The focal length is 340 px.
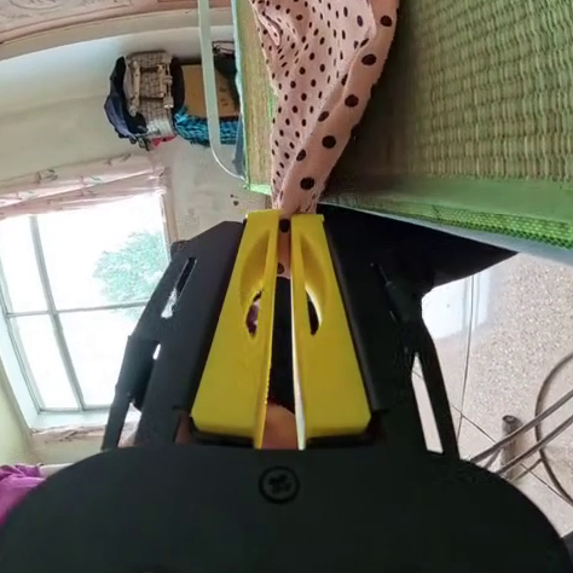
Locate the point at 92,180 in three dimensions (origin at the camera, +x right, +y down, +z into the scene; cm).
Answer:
(-170.1, -86.3, 256.3)

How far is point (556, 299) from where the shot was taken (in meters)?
0.658

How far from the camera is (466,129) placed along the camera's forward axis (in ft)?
0.465

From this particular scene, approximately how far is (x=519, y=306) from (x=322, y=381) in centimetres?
93.6

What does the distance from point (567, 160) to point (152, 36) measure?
2.276 m

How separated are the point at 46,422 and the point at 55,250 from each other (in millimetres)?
2156

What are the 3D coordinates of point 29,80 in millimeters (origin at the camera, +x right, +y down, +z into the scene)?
(-1929, -1425, 1750)

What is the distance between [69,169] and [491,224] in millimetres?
3261

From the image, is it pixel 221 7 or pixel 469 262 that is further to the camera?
pixel 221 7

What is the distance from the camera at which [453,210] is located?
16.3 cm

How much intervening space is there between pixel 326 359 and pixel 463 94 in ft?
0.486

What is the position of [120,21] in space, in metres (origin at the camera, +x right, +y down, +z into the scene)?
(-0.996, -1.506, 1.433)

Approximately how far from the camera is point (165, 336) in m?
0.077

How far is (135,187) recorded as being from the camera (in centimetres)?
267.6

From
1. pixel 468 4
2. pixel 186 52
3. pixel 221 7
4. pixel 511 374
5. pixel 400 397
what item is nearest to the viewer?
pixel 400 397

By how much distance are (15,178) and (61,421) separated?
2789 millimetres

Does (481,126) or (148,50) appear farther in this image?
(148,50)

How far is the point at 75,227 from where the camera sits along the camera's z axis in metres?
2.858

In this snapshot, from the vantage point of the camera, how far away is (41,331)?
3.204m

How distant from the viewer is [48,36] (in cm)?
135.1

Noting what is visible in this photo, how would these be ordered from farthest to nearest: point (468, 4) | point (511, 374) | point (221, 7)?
point (221, 7)
point (511, 374)
point (468, 4)

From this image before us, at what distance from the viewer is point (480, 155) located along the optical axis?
137 mm
